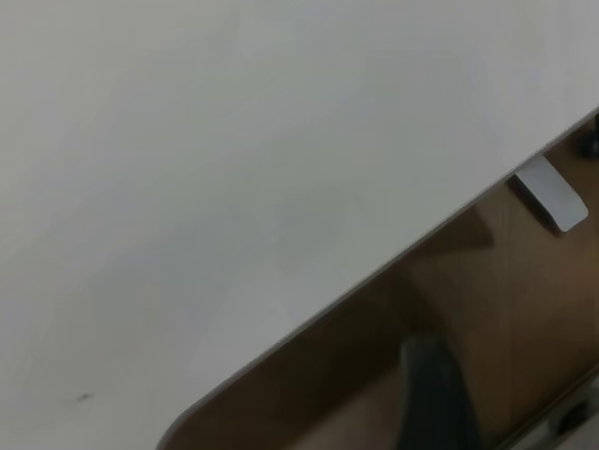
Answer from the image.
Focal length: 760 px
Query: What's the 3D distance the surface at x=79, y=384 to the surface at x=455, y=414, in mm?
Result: 294 millimeters.
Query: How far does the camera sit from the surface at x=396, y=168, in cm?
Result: 39.8 centimeters.
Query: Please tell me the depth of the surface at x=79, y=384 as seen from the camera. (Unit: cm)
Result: 36.2 centimeters.
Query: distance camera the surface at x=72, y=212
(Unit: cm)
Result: 39.1 centimeters.
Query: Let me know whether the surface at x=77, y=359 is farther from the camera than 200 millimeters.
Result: Yes.
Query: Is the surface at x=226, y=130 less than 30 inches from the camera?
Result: Yes.
